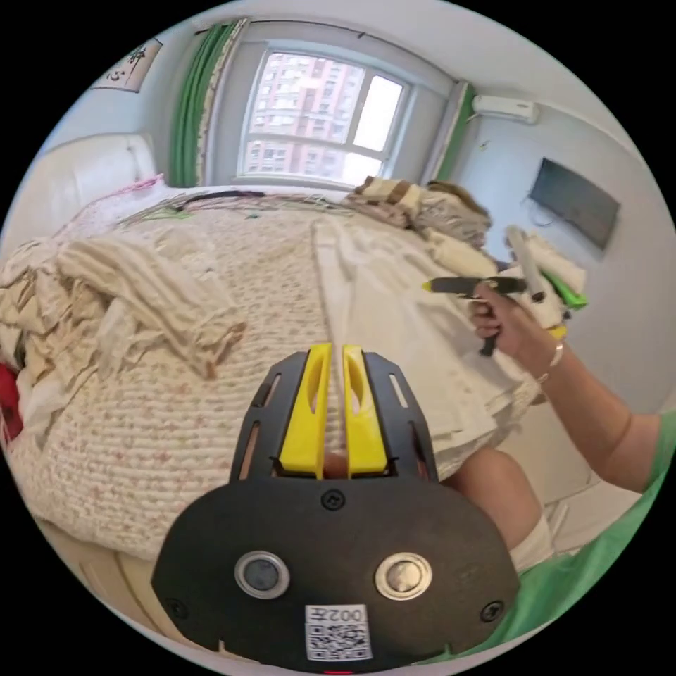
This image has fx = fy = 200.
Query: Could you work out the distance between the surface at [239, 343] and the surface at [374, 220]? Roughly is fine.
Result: 0.92 metres
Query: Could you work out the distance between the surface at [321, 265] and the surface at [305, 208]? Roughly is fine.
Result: 0.58 metres
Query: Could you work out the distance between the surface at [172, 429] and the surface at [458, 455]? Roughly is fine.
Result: 0.31 metres
